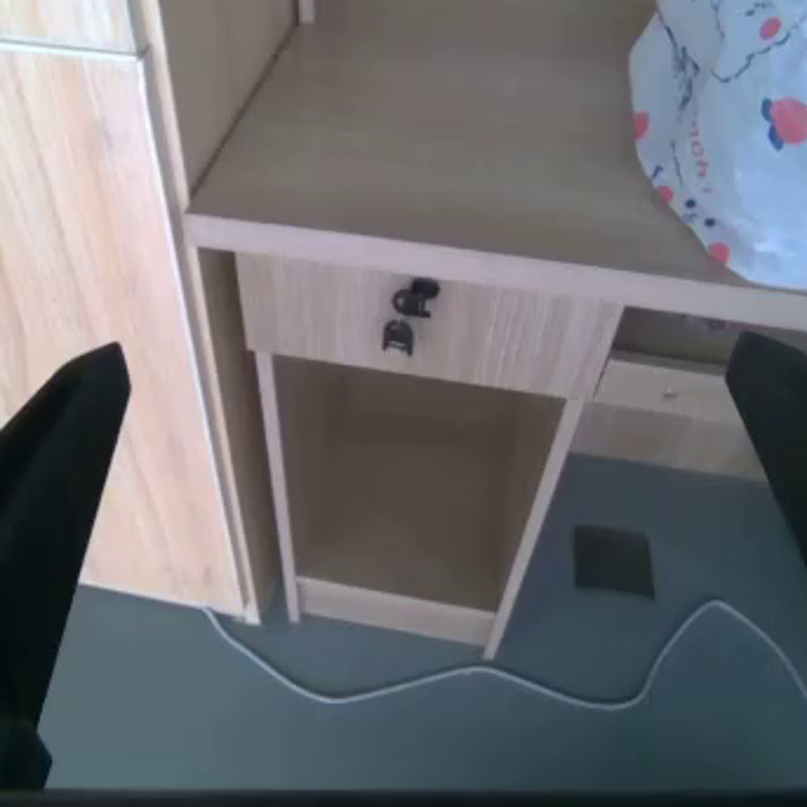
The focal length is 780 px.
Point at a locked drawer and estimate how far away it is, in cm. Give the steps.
Position in the image: (339, 314)
Endpoints: (244, 303), (605, 352)
Apparent size = √((605 - 244)² + (352 - 303)²) = 364 px
Real size ≈ 27.2 cm
Depth = focal length × real size / apparent size = 780 × 27.2 / 364 = 58.3 cm
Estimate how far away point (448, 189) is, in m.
0.55
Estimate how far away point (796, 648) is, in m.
1.03
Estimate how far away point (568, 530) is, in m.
1.12
